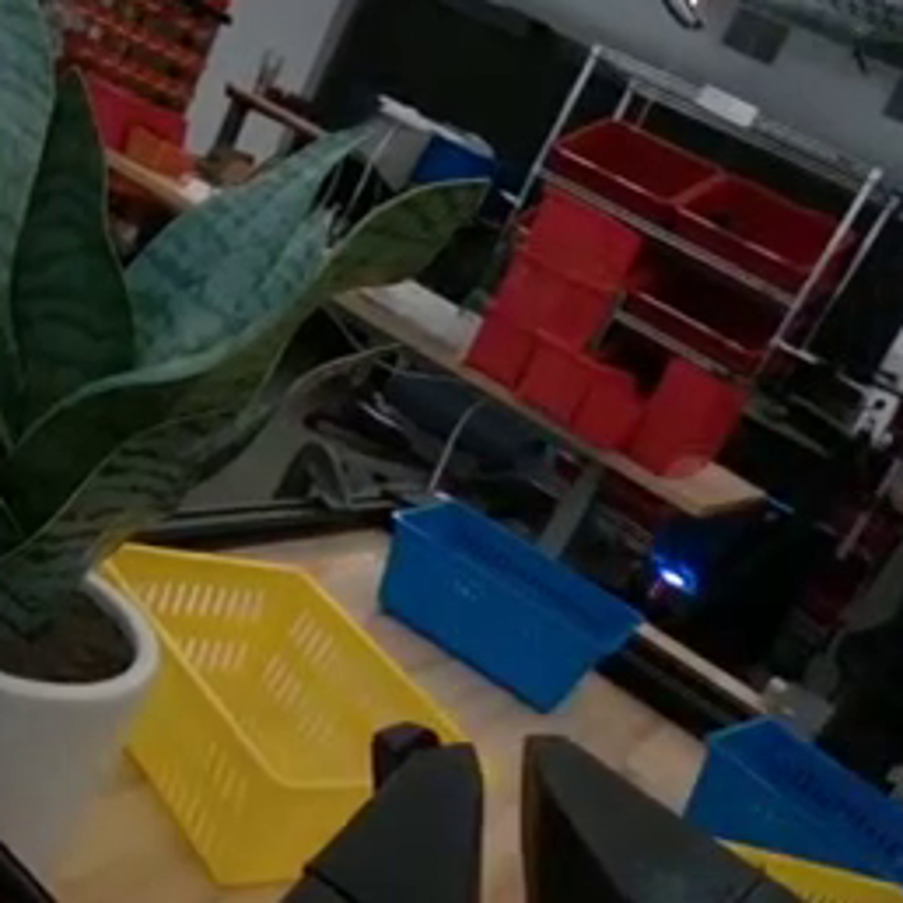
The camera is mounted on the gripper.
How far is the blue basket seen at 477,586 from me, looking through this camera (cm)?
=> About 67.8 centimetres from the camera.
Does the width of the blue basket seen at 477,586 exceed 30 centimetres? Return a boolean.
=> False
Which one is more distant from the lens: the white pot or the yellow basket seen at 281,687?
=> The yellow basket is the more distant one.
